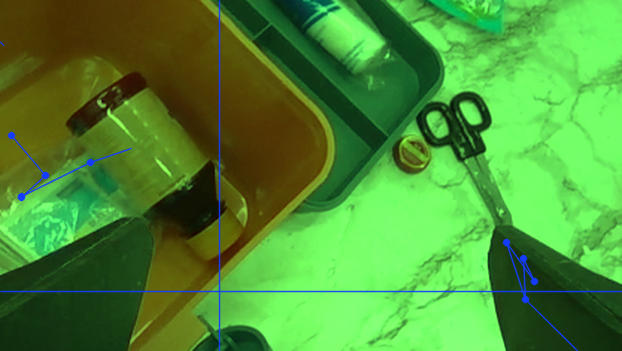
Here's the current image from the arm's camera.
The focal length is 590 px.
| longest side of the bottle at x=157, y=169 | 99 mm. |
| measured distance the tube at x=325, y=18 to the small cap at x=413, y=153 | 107 mm. |
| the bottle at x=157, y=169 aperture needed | 41 mm. |
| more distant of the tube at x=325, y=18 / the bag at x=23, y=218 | The tube. |
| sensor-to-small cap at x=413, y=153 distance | 400 mm. |
